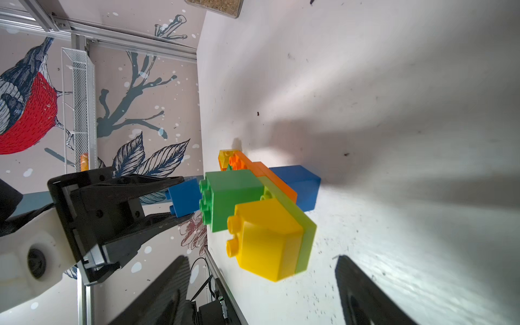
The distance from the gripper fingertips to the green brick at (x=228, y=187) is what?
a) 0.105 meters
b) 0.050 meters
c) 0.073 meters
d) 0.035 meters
b
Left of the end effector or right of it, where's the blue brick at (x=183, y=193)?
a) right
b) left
b
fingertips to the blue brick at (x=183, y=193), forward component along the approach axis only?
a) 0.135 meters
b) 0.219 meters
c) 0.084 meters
c
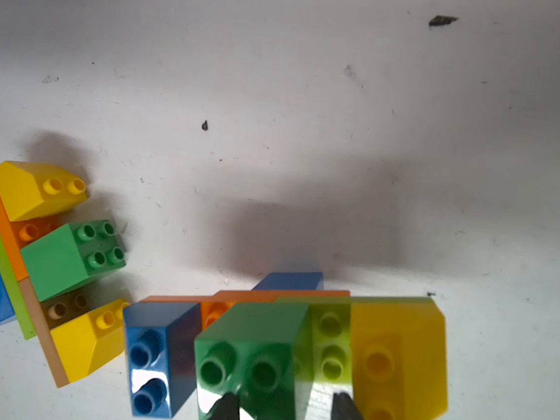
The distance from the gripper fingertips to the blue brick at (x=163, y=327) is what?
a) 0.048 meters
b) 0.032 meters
a
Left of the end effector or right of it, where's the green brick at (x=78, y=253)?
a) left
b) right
a
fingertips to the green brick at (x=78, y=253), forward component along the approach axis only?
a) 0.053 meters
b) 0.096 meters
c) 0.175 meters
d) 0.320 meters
b
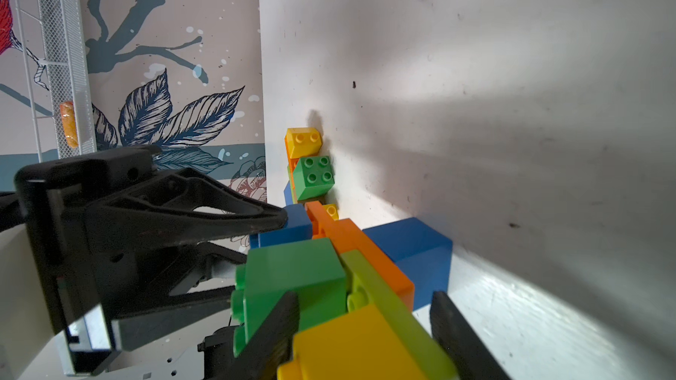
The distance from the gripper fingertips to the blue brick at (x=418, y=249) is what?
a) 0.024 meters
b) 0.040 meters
b
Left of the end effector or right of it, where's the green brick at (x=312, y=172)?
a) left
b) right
a
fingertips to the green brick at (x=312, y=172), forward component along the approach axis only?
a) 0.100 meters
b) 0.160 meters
b
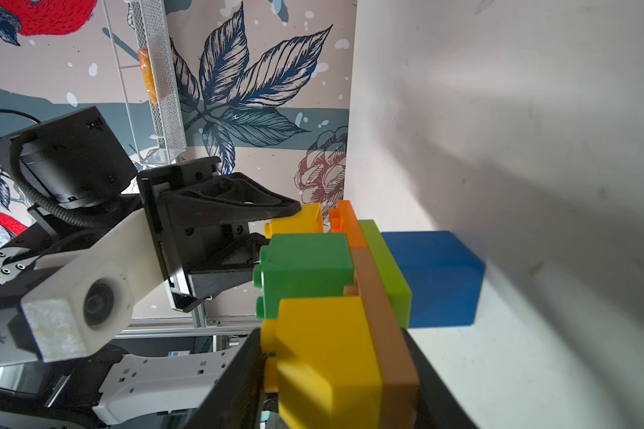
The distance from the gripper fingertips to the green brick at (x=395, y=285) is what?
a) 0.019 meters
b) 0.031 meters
b
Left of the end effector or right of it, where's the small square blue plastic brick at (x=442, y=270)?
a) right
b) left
a
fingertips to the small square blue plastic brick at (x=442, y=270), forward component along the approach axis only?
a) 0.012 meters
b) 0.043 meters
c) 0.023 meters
c
